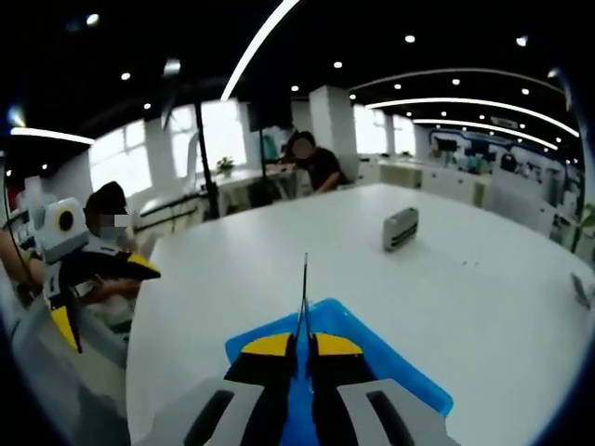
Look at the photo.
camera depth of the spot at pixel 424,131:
16.1 ft
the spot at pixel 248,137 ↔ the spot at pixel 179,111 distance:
5.5 ft
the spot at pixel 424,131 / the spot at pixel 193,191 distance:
23.1 ft
